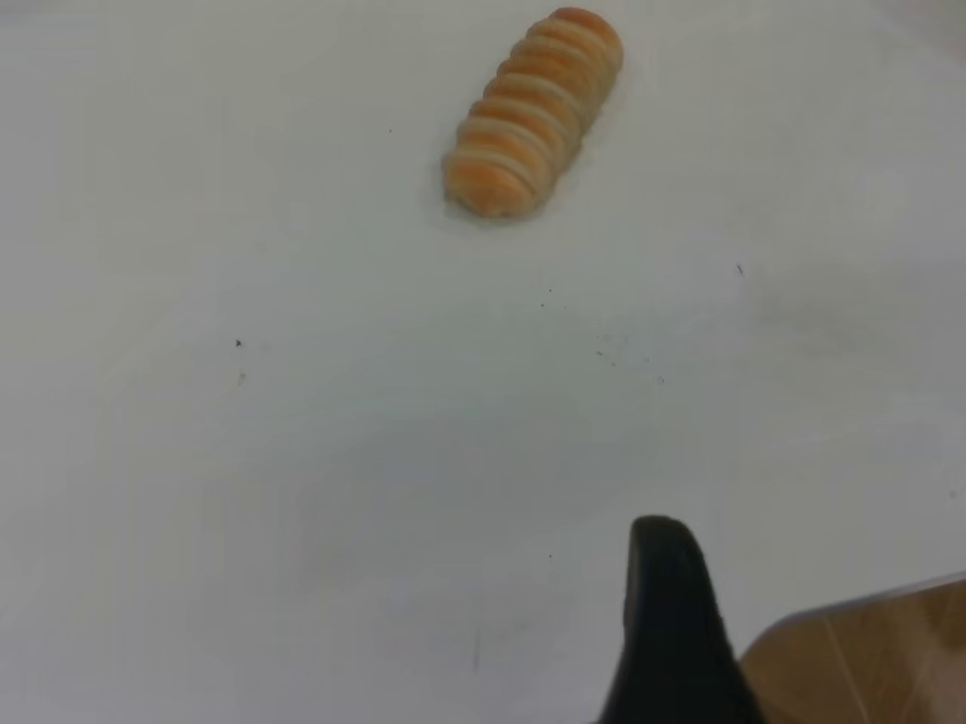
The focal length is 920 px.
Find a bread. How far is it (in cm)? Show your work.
Pixel: (518, 139)
Endpoints: (488, 85), (580, 140)
Span in the image = sqrt((580 - 488)**2 + (140 - 85)**2) = 107 px
Physical span ~ 6.2 cm
Depth = focal length * physical span / span in the image = 920 * 6.2 / 107 = 53.3 cm
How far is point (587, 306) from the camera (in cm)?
49.4
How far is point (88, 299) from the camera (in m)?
0.52
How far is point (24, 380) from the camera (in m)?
0.49
